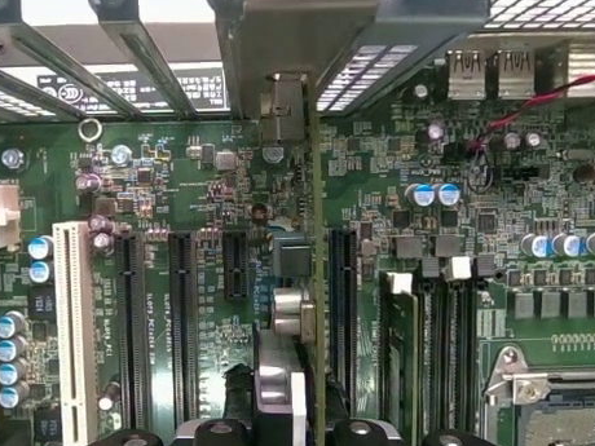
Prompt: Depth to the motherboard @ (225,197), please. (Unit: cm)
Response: 19.4 cm

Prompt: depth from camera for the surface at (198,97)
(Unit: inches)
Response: 6.2 in

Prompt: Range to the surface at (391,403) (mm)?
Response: 200 mm

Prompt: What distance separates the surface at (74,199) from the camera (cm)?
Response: 18.9 cm

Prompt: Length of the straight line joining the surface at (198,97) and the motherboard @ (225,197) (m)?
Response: 0.047 m

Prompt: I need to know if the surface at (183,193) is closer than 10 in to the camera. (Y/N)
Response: Y

